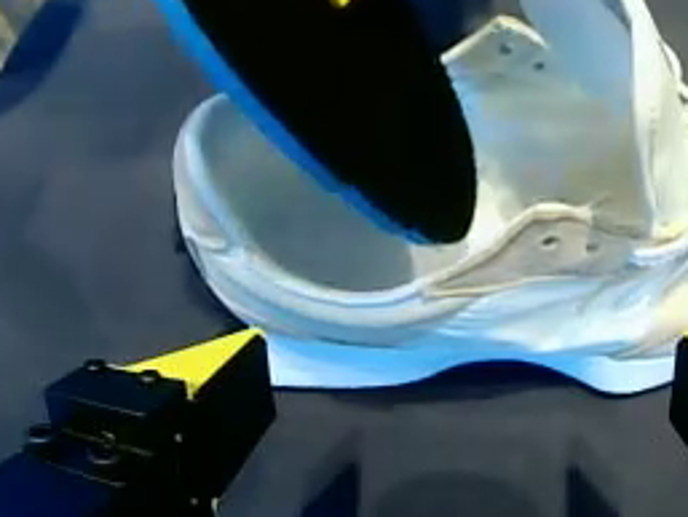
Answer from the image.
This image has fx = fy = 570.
The estimated depth of the shoe at pixel 635,242 from the camera is 15 cm.
Of the two, the point at 36,274 and the point at 643,336, the one nearest the camera is the point at 643,336.
The actual distance between the shoe at pixel 635,242 and the point at 250,480 is close to 18 cm.
The distance between the lens and the point at 603,293 is 18 cm.
In this image, the point at 250,480 is behind the point at 84,419 by roughly 15 cm.
Of the point at 485,108 and the point at 73,279, the one farther from the camera is the point at 73,279.
